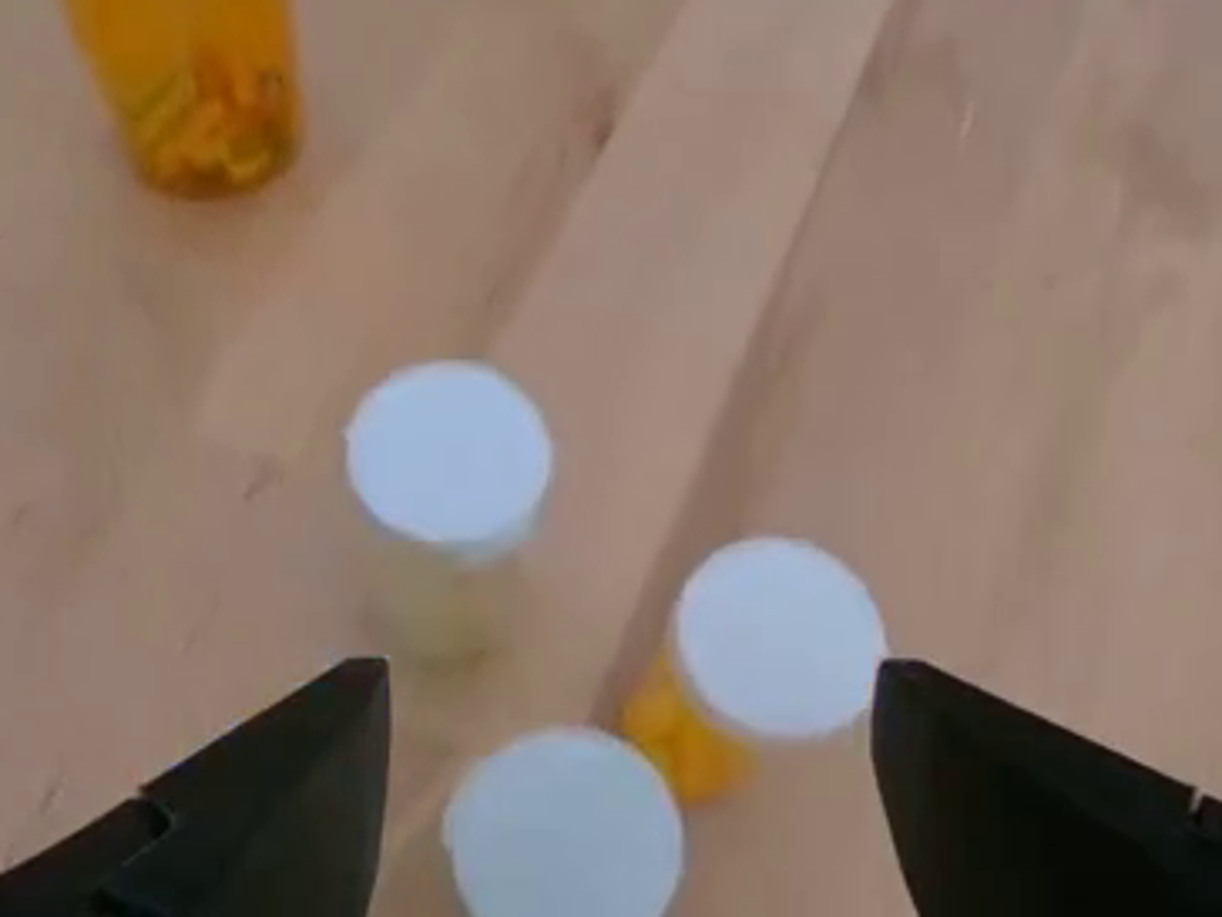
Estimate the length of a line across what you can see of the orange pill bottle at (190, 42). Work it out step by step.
Real size ≈ 3.7 cm
Endpoints: (85, 53), (292, 33)
Apparent size = √((292 − 85)² + (53 − 33)²) = 208 px
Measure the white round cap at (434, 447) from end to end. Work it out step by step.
Real size ≈ 2.6 cm
Endpoints: (354, 421), (545, 485)
Apparent size = √((545 − 354)² + (485 − 421)²) = 201 px
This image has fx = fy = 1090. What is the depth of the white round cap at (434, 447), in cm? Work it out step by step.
Distance = focal length × real size / apparent size = 1090 × 2.6 / 201 = 14.1 cm
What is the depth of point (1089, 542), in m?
0.21
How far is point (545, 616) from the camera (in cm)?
19.6
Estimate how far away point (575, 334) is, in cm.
22.0
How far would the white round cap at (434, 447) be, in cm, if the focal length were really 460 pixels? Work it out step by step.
Distance = focal length × real size / apparent size = 460 × 2.6 / 201 = 6.0 cm
